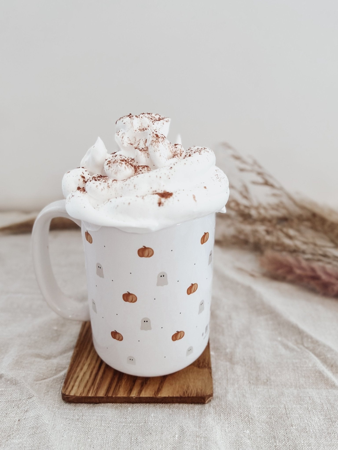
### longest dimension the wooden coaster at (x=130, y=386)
10.0 centimetres

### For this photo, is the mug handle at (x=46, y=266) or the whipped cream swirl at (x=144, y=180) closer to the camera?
The whipped cream swirl

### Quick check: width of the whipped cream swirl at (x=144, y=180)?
9.9 centimetres

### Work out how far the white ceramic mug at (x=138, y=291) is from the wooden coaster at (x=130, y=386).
7.6 centimetres

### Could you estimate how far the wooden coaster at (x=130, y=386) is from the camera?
42.5 centimetres

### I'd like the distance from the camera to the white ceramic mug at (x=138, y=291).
39.3 centimetres

